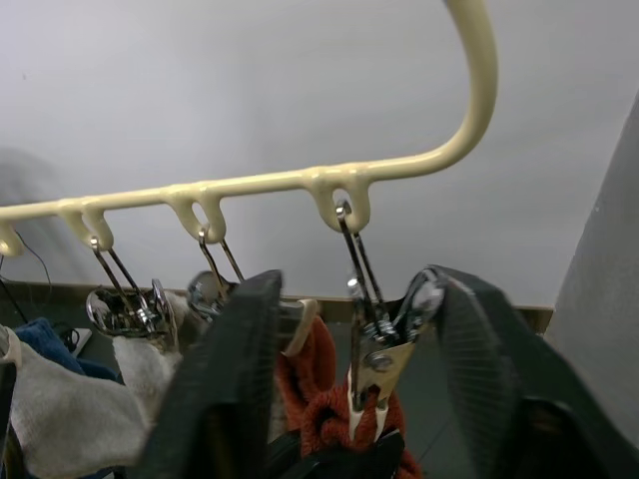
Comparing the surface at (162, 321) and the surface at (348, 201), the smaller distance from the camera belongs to the surface at (348, 201).
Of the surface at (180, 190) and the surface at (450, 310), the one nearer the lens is the surface at (450, 310).
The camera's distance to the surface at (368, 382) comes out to 4.7 inches.
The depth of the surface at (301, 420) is 5.0 inches.
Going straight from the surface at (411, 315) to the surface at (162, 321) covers 3.5 inches.
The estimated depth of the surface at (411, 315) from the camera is 4.6 inches.
